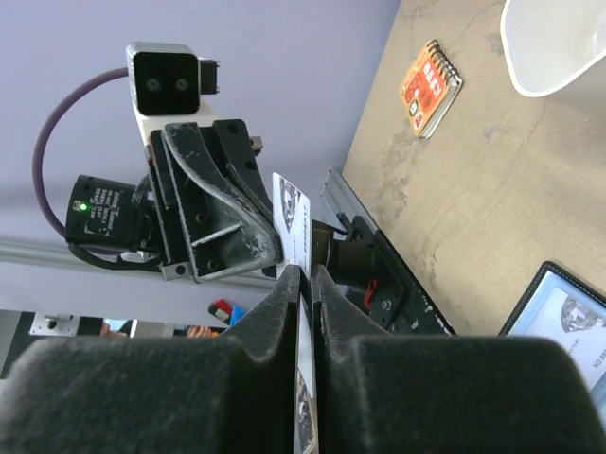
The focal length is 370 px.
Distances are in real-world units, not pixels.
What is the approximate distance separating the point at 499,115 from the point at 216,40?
18.30 inches

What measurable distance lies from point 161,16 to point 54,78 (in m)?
0.200

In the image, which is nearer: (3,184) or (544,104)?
(544,104)

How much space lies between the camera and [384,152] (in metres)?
0.570

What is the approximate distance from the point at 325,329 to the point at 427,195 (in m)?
0.395

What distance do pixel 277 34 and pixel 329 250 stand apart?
1.263ft

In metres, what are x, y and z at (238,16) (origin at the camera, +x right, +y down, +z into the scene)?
(-0.115, -0.347, 0.593)

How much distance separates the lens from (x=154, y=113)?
248 millimetres

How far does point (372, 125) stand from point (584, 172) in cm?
39.9

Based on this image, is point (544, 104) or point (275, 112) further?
point (275, 112)

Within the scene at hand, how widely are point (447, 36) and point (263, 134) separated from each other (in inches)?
14.05

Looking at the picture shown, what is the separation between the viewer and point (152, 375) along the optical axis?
0.032m

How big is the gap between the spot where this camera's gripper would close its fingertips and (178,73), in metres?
0.173

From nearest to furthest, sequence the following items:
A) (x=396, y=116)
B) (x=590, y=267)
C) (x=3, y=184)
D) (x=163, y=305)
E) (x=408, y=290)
1. (x=590, y=267)
2. (x=408, y=290)
3. (x=396, y=116)
4. (x=3, y=184)
5. (x=163, y=305)

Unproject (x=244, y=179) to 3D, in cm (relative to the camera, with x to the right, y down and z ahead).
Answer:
(-3.8, -3.1, 21.7)

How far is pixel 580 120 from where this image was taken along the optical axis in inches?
10.78

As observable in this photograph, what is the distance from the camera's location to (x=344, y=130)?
719 millimetres

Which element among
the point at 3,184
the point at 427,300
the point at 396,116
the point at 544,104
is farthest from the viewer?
the point at 3,184

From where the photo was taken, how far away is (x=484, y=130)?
1.215 feet

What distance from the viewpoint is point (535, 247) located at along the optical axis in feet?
0.966

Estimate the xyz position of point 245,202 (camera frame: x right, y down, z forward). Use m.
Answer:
(-0.033, -0.015, 0.196)

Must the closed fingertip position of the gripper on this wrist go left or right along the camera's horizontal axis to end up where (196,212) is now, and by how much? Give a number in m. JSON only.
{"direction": "left", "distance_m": 0.067}

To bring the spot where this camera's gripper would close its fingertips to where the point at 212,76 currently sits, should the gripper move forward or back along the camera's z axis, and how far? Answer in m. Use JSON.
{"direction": "forward", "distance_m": 0.105}

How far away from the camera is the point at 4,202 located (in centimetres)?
67.3

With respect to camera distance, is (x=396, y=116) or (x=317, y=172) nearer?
(x=396, y=116)

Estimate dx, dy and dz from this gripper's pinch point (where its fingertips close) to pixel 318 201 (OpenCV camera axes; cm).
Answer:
(2.1, -8.0, 64.9)

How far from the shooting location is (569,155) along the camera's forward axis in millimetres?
279
